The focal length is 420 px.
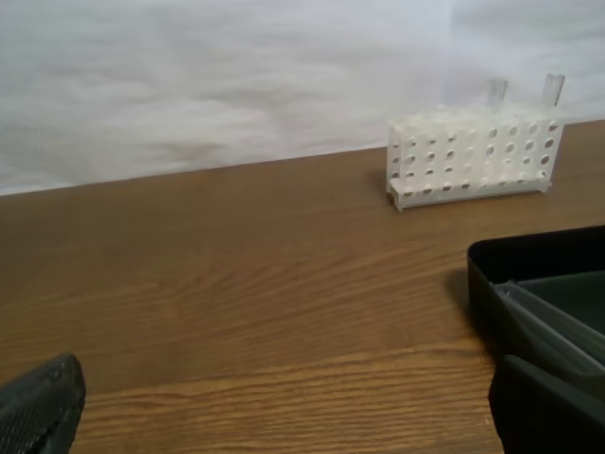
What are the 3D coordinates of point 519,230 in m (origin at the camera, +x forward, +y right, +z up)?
(0.430, 0.219, -0.003)

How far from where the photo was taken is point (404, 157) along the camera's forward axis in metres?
0.454

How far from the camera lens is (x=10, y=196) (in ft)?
1.958

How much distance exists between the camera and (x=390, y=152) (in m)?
0.473

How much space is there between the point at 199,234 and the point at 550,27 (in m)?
0.550

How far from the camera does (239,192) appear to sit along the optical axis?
54.7cm

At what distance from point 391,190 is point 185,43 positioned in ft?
1.071

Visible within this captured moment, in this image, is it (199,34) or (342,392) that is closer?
(342,392)

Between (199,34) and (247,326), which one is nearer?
(247,326)

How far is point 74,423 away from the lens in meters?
0.092

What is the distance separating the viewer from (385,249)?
416 mm

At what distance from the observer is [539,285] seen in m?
0.353

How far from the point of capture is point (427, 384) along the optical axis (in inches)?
11.05

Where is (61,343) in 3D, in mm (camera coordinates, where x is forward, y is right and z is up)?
(336, -200, -97)

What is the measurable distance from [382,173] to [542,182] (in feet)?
0.610

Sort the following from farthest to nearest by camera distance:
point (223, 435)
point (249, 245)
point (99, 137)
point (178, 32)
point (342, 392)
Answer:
point (99, 137), point (178, 32), point (249, 245), point (342, 392), point (223, 435)

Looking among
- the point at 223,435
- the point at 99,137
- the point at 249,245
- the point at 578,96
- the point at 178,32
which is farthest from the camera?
the point at 578,96

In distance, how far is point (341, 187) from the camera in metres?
0.537

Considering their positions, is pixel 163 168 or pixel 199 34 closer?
pixel 199 34

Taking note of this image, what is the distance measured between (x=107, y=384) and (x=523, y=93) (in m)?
0.653

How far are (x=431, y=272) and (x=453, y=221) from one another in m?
0.097

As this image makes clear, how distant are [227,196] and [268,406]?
318 millimetres

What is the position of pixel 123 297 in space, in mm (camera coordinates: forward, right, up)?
(383, -168, -66)
